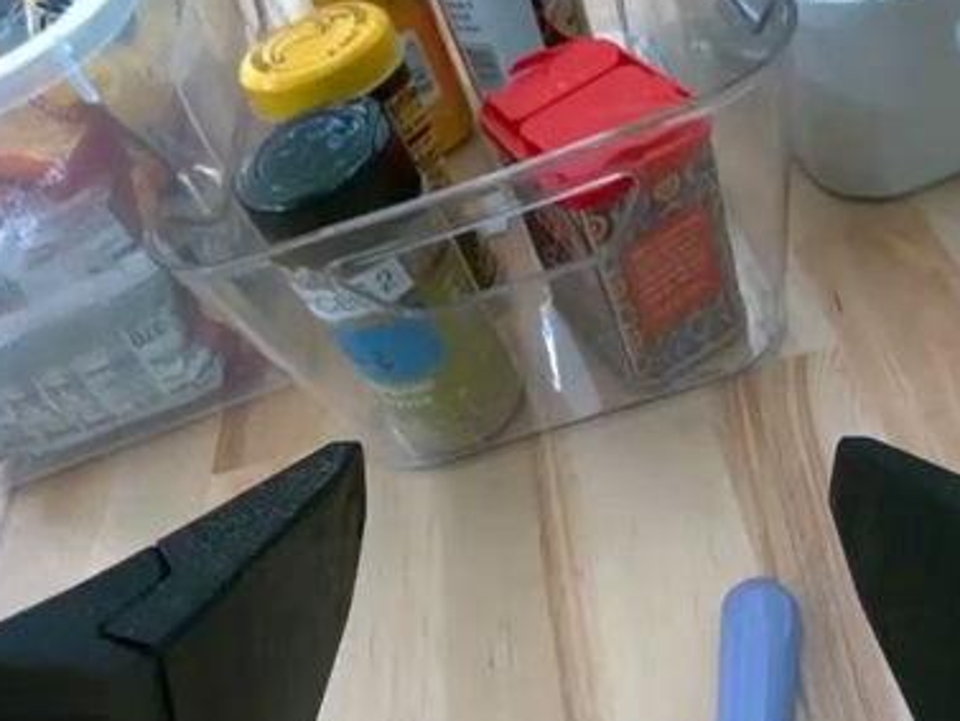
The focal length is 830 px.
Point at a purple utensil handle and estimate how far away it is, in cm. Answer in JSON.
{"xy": [760, 653], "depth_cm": 18.9}
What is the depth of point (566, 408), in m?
0.257
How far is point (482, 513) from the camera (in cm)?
24.7
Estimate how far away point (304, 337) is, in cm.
22.2
